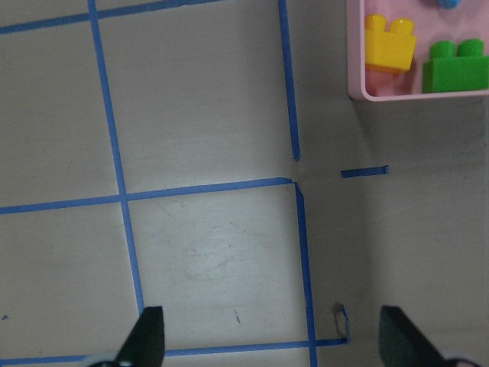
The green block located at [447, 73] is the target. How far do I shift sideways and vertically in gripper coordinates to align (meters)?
Right by 0.217 m; up by 0.157 m.
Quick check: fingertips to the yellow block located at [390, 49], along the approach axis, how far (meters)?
0.272 m.
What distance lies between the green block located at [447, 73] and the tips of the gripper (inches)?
14.9 in.
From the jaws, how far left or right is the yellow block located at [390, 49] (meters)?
Right by 0.151 m.
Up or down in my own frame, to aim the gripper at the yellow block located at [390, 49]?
Up.
